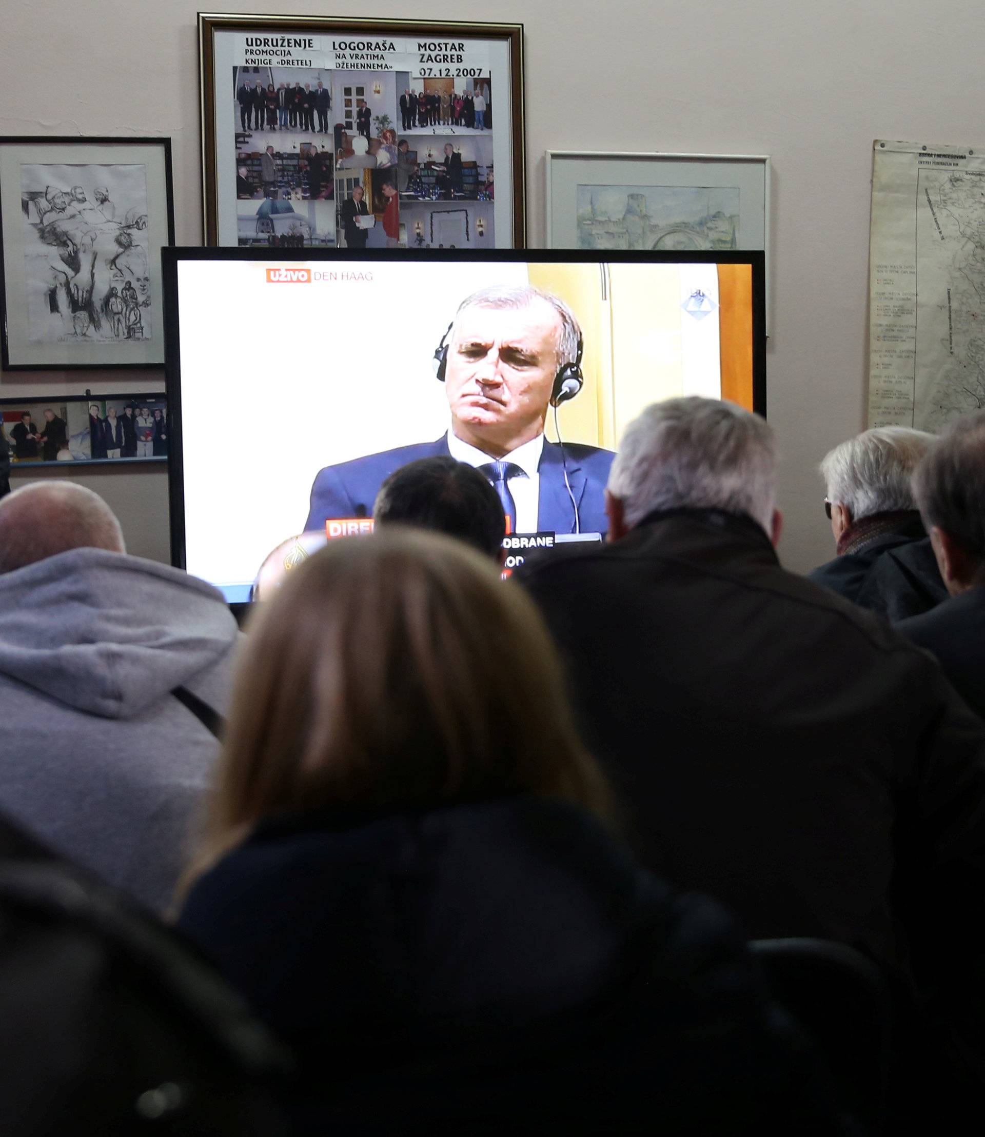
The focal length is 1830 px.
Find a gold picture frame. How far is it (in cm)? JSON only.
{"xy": [394, 144], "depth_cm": 323.3}
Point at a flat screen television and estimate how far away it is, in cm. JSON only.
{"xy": [427, 380], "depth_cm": 315.5}
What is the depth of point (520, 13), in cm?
326.0
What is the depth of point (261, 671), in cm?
163.2
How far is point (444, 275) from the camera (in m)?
3.15
